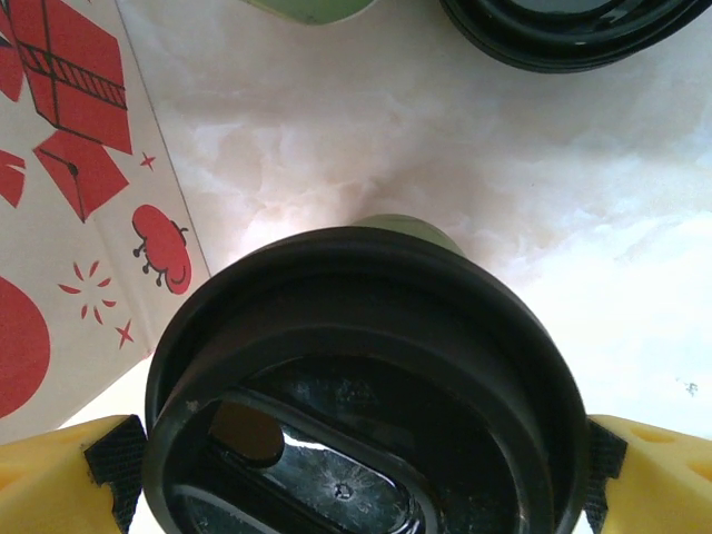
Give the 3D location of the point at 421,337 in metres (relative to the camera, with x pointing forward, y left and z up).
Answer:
(0.069, -0.010, -0.010)

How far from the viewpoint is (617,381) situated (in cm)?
18.6

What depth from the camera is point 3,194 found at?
0.11m

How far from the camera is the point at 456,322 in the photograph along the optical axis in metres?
0.08

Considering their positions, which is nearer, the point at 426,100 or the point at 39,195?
the point at 39,195

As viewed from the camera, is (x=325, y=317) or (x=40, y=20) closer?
(x=325, y=317)

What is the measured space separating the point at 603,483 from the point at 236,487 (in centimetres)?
7.1

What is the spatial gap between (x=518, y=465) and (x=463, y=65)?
14.1 centimetres

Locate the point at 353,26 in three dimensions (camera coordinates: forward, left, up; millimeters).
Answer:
(164, 1, 92)

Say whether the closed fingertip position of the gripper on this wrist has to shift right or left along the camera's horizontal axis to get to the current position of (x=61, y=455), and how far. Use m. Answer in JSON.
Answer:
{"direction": "left", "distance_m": 0.050}

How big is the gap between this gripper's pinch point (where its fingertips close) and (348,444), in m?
0.02

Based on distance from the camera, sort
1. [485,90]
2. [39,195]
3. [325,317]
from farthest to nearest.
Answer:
[485,90]
[39,195]
[325,317]

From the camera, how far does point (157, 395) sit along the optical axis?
0.09 meters

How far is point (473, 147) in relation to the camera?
16.9 centimetres

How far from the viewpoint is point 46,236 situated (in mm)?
122

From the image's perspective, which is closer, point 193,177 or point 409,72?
point 409,72

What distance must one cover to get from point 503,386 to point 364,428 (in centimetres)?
2.5

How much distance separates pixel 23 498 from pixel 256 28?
0.17 m

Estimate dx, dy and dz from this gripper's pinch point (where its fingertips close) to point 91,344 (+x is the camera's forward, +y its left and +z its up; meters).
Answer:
(0.037, 0.080, 0.013)

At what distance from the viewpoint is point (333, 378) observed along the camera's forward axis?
75mm

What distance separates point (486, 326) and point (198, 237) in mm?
154

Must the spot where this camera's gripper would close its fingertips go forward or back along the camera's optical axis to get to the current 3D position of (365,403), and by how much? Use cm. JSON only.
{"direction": "back", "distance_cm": 1.8}

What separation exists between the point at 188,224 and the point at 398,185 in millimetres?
95

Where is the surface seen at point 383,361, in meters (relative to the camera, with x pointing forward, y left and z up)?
(0.073, -0.004, -0.015)

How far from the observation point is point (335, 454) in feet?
0.27

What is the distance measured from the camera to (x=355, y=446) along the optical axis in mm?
76

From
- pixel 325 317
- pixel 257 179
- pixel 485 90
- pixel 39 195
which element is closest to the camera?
pixel 325 317
